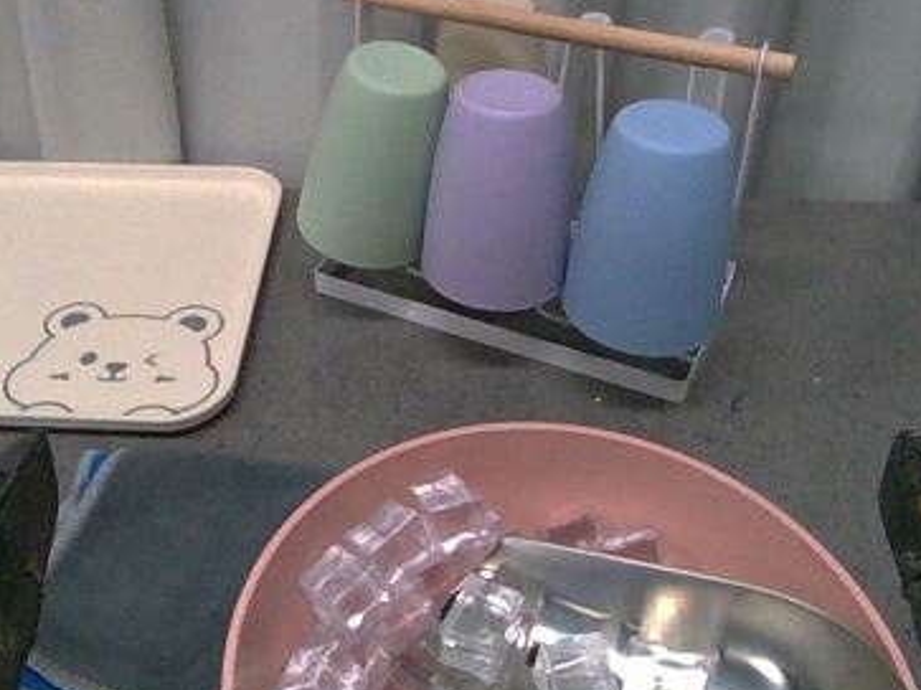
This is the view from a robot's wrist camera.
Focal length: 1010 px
Where's the metal scoop relative to you, gripper frame, all three ways?
=> It's 4.7 inches right, 7.5 inches down and 4.5 inches forward.
Camera view: the blue-grey cloth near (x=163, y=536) left or right of the gripper?
=> Pretty sure it's left.
Would the blue-grey cloth remain out ahead of the end effector after it moves 15 inches forward? Answer yes or no.
=> No.
What's the end-effector-frame vertical offset between the gripper's line and the blue-grey cloth?
=> Offset is 10.6 inches down.
